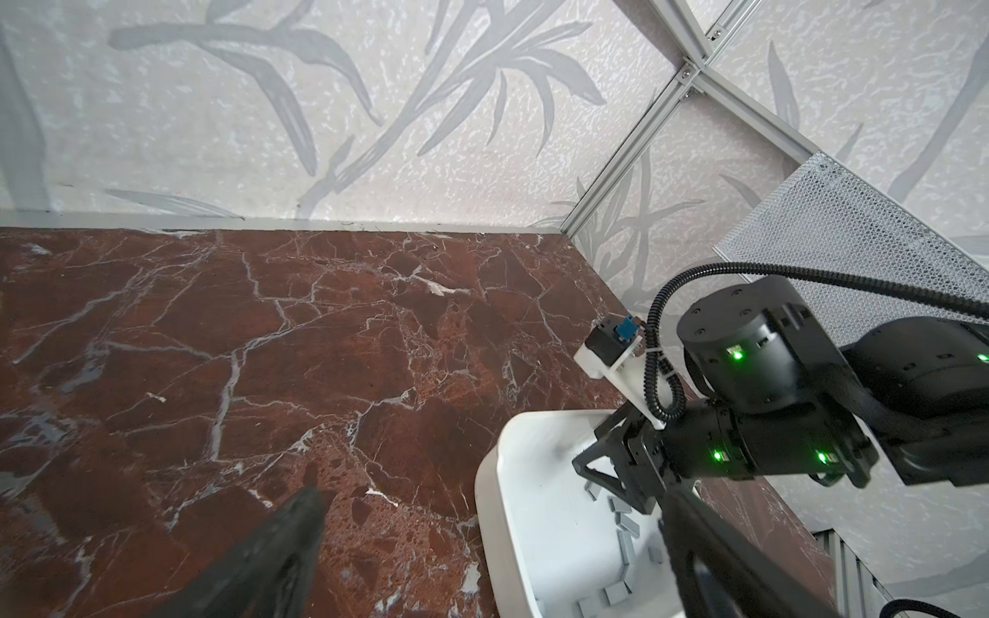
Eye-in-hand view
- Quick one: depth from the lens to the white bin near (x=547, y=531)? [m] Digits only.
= 0.321
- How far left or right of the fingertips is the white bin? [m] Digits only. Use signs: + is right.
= +0.053
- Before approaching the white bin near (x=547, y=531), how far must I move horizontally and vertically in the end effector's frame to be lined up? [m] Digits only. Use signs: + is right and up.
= (+0.053, -0.230)
